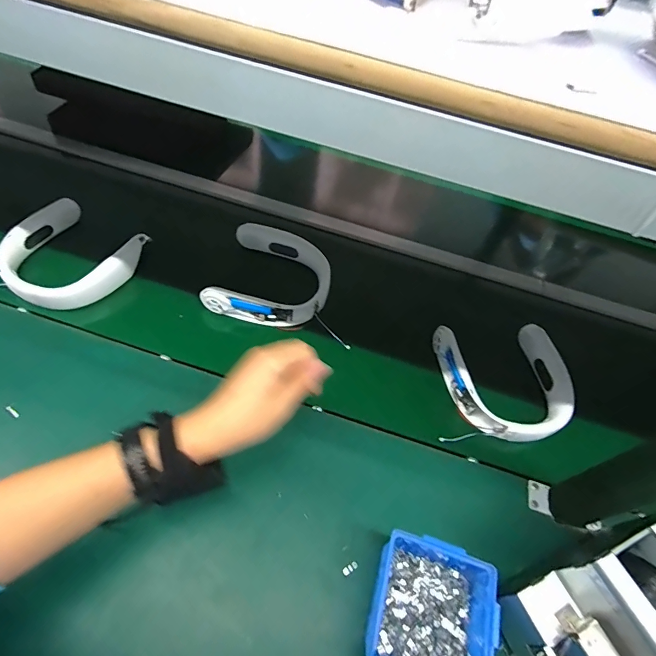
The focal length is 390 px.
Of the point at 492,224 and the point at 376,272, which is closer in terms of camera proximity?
the point at 376,272

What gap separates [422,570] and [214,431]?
311mm

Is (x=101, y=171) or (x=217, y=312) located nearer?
(x=217, y=312)

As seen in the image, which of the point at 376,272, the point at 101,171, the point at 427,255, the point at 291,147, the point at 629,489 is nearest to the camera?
the point at 629,489

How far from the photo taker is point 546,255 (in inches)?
57.45

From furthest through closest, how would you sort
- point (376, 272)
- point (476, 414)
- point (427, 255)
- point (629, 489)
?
1. point (376, 272)
2. point (427, 255)
3. point (476, 414)
4. point (629, 489)

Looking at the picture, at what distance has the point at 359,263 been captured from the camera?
0.978m

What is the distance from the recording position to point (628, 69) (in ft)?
1.116

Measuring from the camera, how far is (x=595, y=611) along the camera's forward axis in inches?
16.14

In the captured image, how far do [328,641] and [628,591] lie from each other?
34.8 centimetres

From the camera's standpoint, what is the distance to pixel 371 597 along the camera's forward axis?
46.4cm

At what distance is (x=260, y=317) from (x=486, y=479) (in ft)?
1.423

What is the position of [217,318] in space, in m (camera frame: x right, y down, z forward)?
(-0.198, -0.017, 0.705)

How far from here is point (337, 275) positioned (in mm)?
972

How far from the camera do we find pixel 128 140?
1.034 m

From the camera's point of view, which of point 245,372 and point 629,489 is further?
point 629,489

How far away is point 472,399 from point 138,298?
1.961 ft

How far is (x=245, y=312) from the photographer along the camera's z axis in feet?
2.207

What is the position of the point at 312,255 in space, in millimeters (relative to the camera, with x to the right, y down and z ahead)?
(-30, -143, 769)

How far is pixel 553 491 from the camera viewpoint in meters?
0.569

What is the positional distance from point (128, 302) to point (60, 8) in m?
0.508

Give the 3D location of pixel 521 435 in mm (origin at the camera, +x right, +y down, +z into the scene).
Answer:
(301, 167, 617)

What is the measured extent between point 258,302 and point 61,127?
2.409ft
